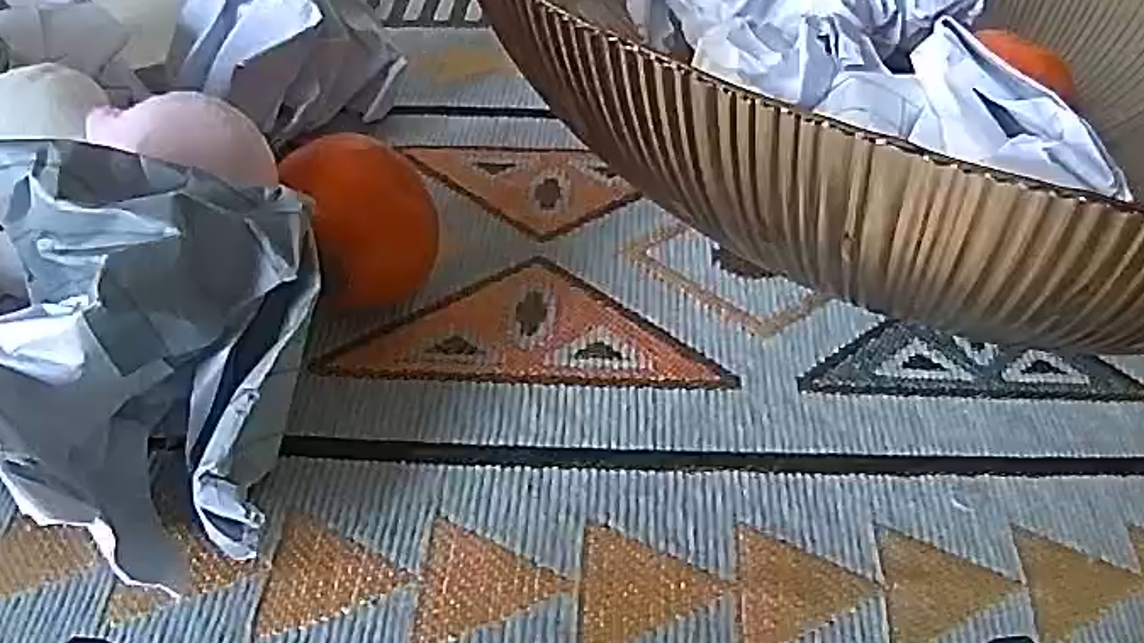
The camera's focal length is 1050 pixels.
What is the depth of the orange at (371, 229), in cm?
22.2
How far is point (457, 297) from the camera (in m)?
0.231
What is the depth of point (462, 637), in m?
0.166
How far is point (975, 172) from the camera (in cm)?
13.9
